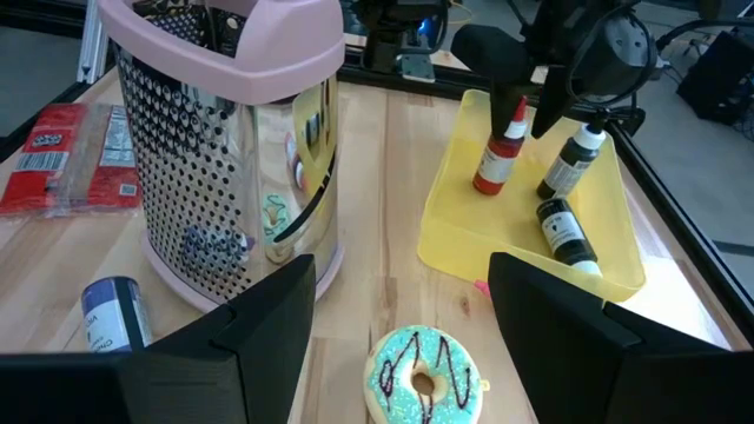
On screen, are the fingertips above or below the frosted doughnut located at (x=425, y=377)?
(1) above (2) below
1
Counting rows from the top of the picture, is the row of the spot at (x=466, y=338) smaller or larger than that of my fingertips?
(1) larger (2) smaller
1
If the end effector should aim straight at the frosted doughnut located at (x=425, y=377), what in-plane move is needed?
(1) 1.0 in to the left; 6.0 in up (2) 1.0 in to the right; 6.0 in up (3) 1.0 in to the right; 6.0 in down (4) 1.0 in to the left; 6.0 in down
3
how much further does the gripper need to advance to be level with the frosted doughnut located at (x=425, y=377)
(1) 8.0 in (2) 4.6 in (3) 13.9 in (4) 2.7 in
2
